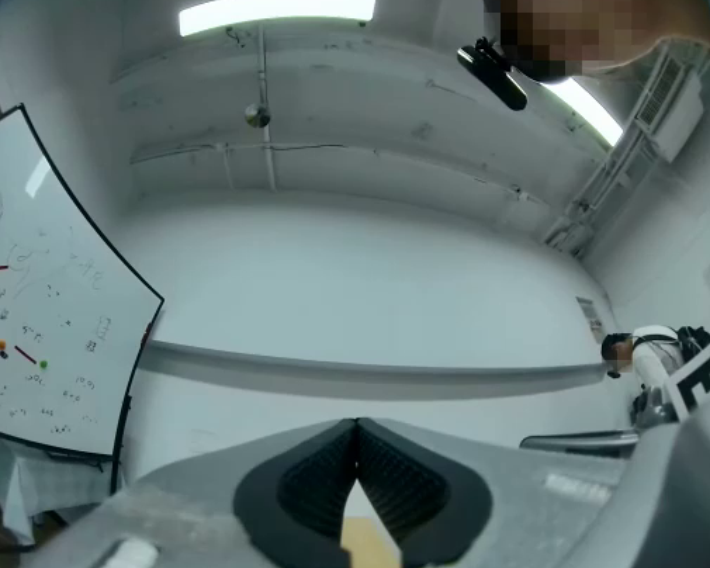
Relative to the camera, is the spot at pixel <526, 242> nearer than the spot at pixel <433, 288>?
No
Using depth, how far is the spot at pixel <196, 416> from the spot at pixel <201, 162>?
2.07 meters
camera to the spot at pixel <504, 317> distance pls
1.26 meters
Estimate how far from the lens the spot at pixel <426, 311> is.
1.20 meters
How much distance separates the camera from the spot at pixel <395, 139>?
1.64 meters
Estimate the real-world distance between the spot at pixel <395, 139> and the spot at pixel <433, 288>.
1.30 meters
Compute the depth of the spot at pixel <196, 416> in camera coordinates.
0.79 meters
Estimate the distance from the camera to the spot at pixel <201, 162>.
1.58 meters
